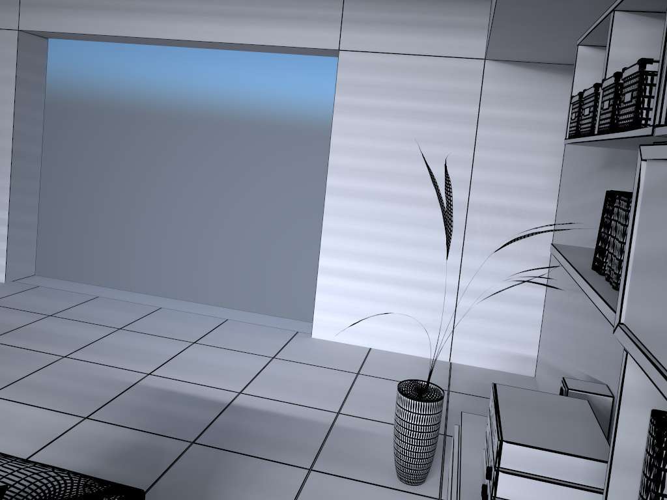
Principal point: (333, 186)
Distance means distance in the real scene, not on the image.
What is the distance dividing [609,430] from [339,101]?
283 cm

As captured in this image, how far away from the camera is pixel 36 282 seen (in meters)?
5.22

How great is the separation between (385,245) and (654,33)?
2833mm

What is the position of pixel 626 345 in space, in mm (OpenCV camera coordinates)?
(569, 309, 1113)

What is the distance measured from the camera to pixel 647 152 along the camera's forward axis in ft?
3.68

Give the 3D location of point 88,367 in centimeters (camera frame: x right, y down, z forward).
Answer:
(-152, 112, 356)

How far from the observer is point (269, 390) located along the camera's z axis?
349cm

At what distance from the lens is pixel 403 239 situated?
428 cm

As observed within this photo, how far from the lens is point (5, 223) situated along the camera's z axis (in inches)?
200

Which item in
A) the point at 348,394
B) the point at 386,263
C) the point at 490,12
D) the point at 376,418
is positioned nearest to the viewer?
the point at 376,418

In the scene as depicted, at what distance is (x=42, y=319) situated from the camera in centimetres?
429

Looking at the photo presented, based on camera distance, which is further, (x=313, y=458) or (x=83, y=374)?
(x=83, y=374)

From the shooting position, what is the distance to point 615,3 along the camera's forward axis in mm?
1670

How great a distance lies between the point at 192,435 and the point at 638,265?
2.46 m

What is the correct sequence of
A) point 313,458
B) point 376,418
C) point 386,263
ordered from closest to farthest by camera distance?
point 313,458, point 376,418, point 386,263

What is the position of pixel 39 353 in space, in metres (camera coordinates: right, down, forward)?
(-1.89, 1.08, 3.69)

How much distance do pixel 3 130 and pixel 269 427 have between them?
3.67m

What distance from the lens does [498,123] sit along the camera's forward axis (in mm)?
4077

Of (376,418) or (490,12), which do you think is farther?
(490,12)

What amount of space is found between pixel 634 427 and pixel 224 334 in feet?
11.6

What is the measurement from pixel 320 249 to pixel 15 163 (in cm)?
287

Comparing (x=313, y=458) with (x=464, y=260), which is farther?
(x=464, y=260)

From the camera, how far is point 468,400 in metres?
3.63
